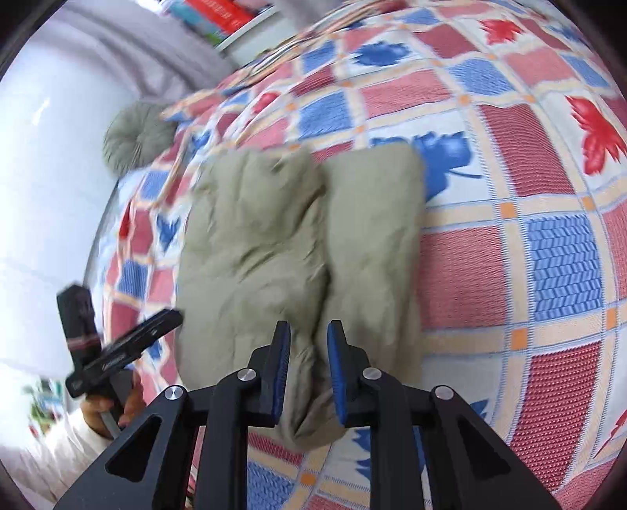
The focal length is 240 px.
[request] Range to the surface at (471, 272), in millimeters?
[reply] 177
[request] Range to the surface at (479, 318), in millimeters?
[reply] 162
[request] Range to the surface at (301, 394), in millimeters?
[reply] 134
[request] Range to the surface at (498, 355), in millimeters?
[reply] 143
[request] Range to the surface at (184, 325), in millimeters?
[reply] 221
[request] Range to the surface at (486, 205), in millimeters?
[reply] 181
